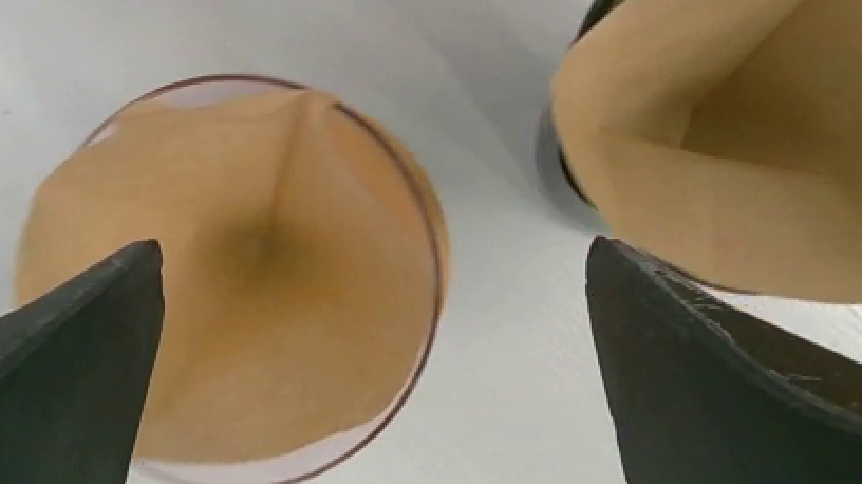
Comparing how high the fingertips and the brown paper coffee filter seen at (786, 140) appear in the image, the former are lower.
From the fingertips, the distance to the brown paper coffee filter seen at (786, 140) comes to 6.5 in.
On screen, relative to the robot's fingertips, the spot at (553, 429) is lower.
